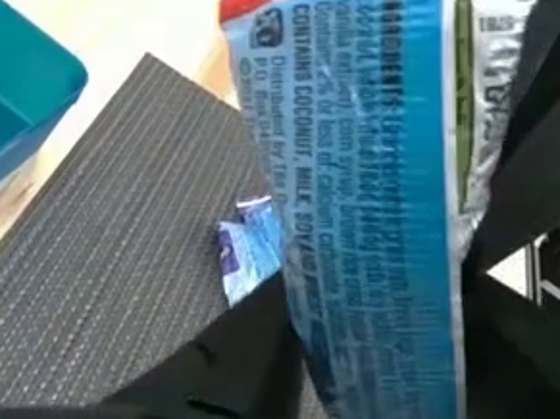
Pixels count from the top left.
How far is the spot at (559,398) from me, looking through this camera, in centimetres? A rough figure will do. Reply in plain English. The spot at (559,398) is at a depth of 6 centimetres.
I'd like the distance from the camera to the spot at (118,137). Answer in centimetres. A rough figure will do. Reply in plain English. The range from the camera to the spot at (118,137) is 46 centimetres.
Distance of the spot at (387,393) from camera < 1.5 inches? no
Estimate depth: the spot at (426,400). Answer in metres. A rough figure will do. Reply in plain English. The spot at (426,400) sits 0.09 metres from the camera.
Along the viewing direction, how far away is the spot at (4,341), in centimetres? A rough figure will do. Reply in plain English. In this image, the depth of the spot at (4,341) is roughly 35 centimetres.
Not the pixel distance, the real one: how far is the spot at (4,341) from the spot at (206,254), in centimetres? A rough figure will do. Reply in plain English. In the real scene, the spot at (4,341) and the spot at (206,254) are separated by 14 centimetres, point to point.
